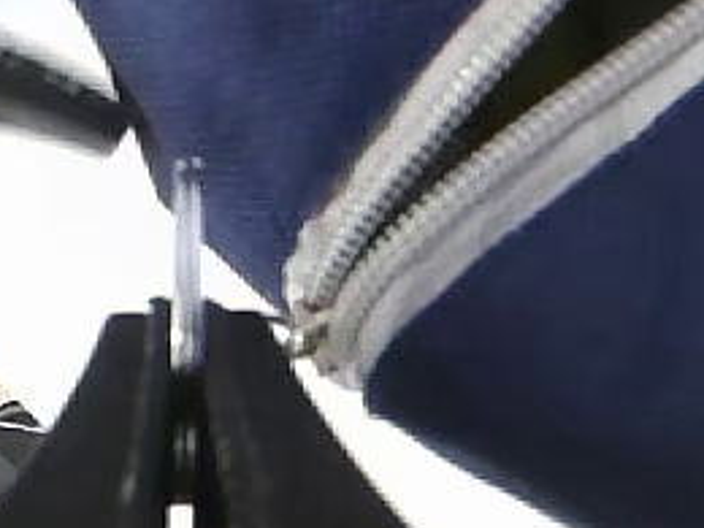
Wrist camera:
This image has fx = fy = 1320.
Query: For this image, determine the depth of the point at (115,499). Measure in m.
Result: about 0.086 m
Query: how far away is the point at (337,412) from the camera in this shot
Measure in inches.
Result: about 13.5 in
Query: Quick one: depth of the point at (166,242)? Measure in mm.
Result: about 353 mm
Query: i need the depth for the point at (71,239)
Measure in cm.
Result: about 36.1 cm
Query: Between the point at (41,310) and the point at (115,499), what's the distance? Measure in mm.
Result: about 284 mm
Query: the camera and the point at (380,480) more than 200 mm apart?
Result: yes
